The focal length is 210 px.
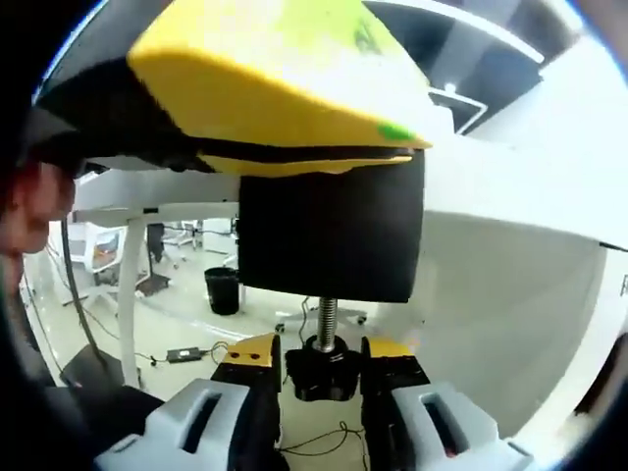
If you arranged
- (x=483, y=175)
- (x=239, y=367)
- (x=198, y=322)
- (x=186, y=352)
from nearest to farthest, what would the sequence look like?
1. (x=483, y=175)
2. (x=239, y=367)
3. (x=186, y=352)
4. (x=198, y=322)

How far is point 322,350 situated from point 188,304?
1513mm

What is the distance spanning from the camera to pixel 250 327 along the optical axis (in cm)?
109.0

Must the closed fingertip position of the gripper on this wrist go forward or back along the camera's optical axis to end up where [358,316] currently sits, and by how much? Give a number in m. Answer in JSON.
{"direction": "forward", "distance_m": 1.139}

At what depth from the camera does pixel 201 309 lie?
1168 millimetres

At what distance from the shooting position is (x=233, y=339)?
942 mm

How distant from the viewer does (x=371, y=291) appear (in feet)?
0.167

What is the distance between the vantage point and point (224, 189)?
0.056 meters

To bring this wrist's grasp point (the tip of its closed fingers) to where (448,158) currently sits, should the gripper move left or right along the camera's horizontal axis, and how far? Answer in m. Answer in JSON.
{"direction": "right", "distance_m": 0.023}

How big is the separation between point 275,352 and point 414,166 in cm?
8.9

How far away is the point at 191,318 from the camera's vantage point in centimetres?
103.2

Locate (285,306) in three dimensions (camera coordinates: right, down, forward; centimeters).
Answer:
(-26.9, 50.2, 140.4)

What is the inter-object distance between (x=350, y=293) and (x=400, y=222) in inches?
0.87

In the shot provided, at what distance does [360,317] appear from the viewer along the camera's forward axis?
1.249m

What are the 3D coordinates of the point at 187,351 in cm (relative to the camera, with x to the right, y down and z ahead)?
(-63.3, 54.2, 70.8)

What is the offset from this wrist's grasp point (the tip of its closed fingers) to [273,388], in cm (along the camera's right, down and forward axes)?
(-3.0, 0.3, -6.5)

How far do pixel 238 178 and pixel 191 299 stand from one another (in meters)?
1.607

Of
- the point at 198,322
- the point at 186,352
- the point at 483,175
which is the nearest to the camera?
the point at 483,175

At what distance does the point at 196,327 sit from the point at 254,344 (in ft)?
3.998

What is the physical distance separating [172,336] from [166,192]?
1.198 meters

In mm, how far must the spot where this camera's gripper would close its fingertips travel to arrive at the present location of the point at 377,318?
1213

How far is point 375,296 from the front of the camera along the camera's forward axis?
0.051 meters

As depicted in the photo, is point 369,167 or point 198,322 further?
point 198,322

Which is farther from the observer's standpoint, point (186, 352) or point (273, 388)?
point (186, 352)

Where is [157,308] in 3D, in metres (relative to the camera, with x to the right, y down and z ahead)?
(-1.114, 0.488, 1.004)

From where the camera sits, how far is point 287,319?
1217 mm
